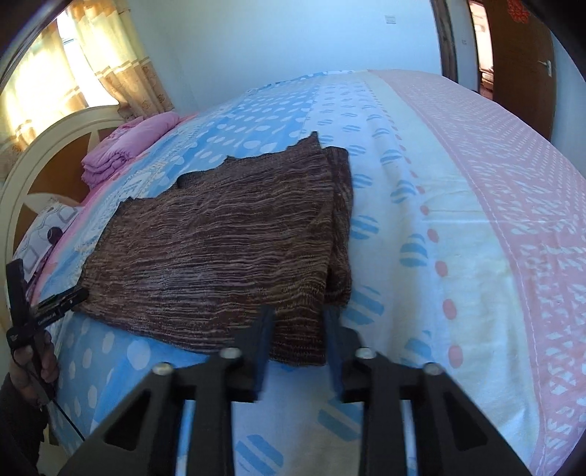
Does pixel [219, 279] lie farther from the camera than pixel [377, 157]?
no
Where along the depth axis is pixel [245, 309], counting from the camera?
5.5 inches
Say the depth of pixel [207, 411].
1.9 inches
For pixel [360, 387] and pixel [396, 304], whose distance to the camera is larger?
pixel [396, 304]
Quick one: depth of pixel [408, 82]?
20.4 inches
